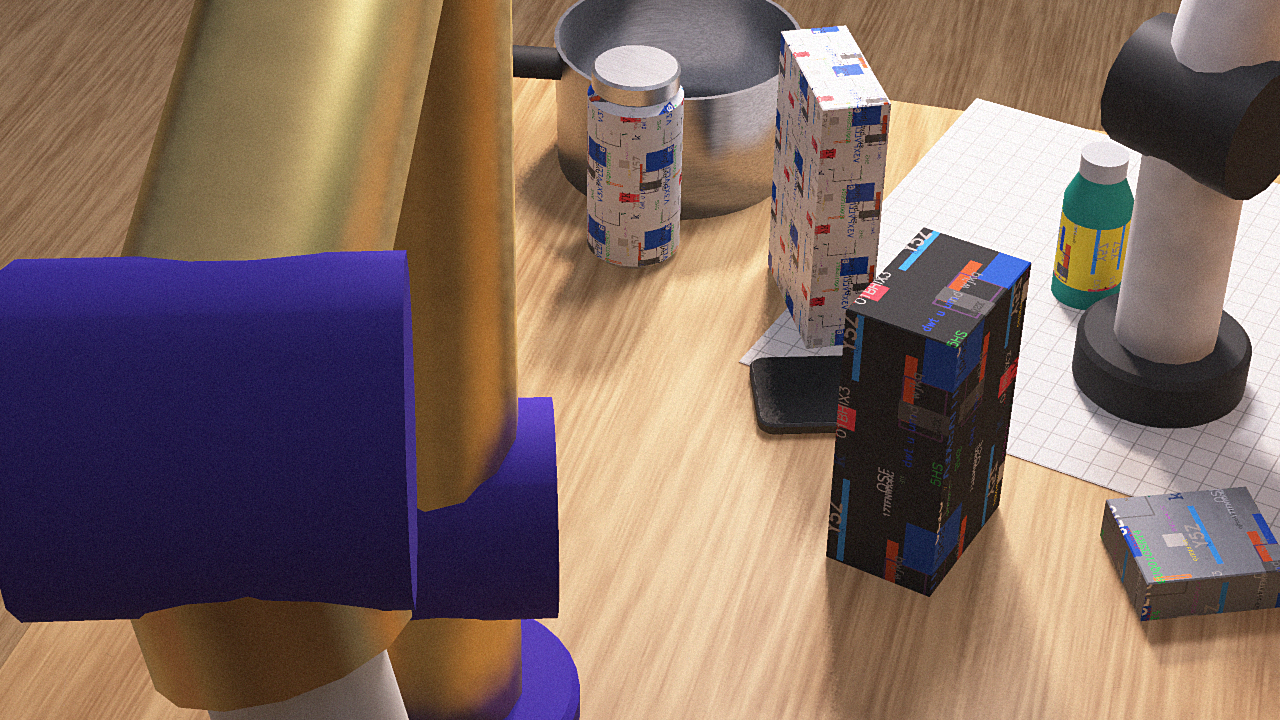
Q: How far does pixel (1002, 413) lie from the point of view of this shot? Tell me briefly.
A: Estimated at 1.38 meters.
Q: How far does the jar at pixel (634, 156) lie from the point of view of this shot? Tell me briefly.
A: Estimated at 1.57 meters.
Q: How far does the bottle at pixel (1093, 228) lie from the point of view of this shot? Tell me briefly.
A: Estimated at 1.56 meters.
Q: How far does the box at pixel (925, 408) lie from the point of view of this shot? Tell me briefly.
A: Estimated at 1.30 meters.
Q: How far does pixel (902, 258) lie from the point of view of this shot? Tell me briefly.
A: Estimated at 1.33 meters.
